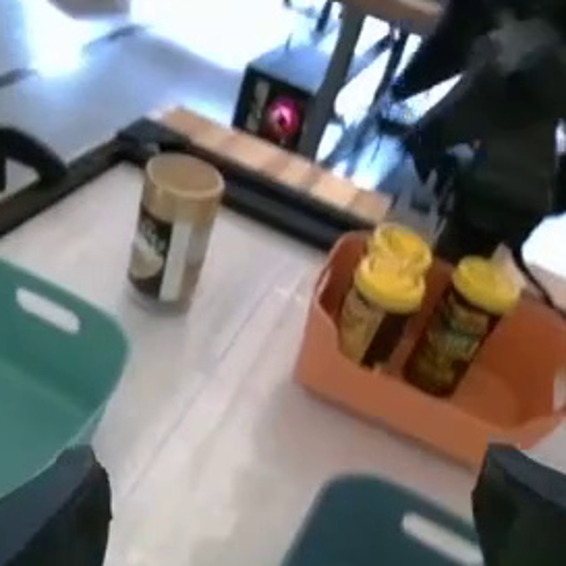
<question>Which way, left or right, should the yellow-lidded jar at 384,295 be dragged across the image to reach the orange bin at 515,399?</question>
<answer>right</answer>
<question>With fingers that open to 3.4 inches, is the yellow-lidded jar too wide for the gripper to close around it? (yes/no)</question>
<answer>no</answer>
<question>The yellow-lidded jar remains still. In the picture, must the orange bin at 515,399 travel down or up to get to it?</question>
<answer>up</answer>
